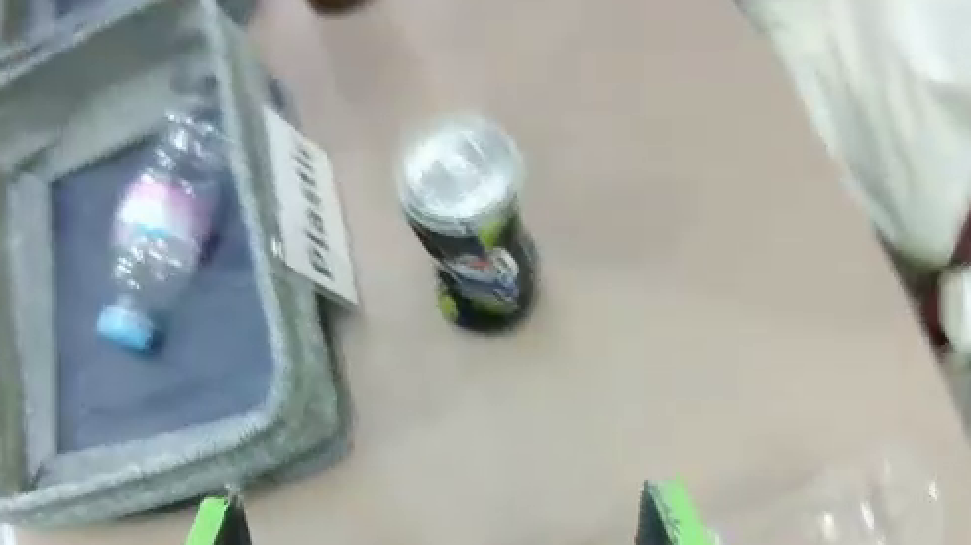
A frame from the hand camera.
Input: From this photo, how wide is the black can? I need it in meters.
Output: 0.048 metres
